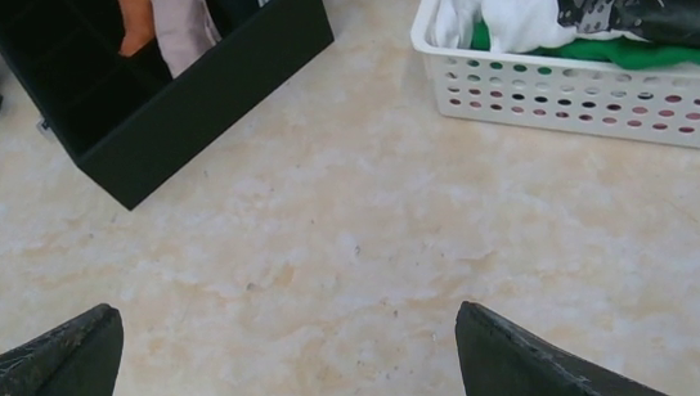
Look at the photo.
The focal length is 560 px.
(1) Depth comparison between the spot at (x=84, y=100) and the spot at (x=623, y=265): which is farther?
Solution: the spot at (x=84, y=100)
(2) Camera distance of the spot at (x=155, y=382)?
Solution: 39 centimetres
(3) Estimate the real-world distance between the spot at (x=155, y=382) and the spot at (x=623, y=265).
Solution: 33 centimetres
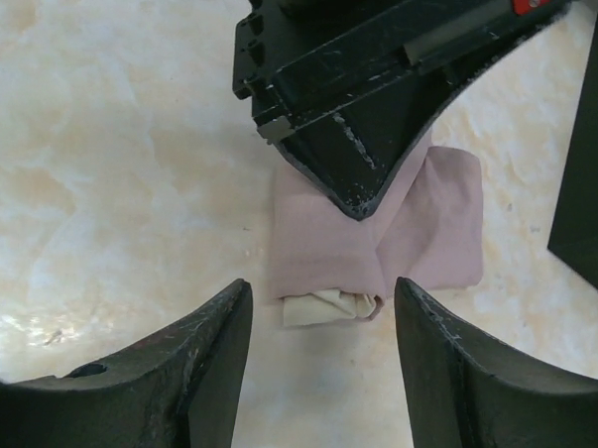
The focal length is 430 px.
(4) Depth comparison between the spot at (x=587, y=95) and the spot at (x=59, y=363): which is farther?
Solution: the spot at (x=587, y=95)
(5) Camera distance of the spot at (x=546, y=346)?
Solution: 26 centimetres
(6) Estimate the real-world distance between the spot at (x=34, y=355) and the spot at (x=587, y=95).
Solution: 41 centimetres
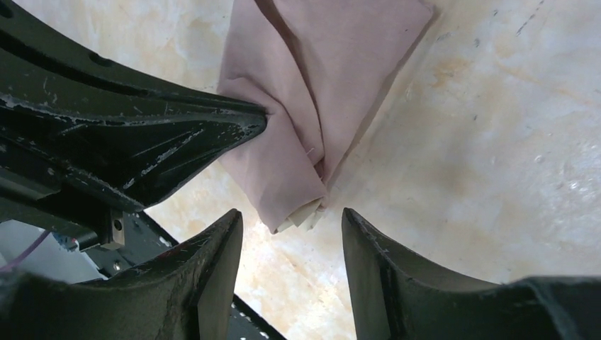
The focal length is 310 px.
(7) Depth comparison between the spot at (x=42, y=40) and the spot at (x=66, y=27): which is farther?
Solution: the spot at (x=66, y=27)
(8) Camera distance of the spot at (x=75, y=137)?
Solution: 12 centimetres
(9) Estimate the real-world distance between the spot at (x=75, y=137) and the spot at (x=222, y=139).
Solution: 6 centimetres
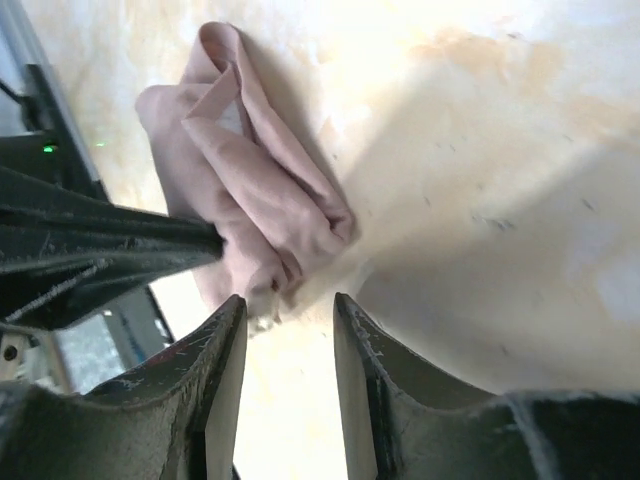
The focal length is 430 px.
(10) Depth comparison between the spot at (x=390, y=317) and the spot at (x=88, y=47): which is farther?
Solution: the spot at (x=88, y=47)
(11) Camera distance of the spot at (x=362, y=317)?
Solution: 12 centimetres
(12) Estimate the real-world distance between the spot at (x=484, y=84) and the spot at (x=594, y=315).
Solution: 6 centimetres
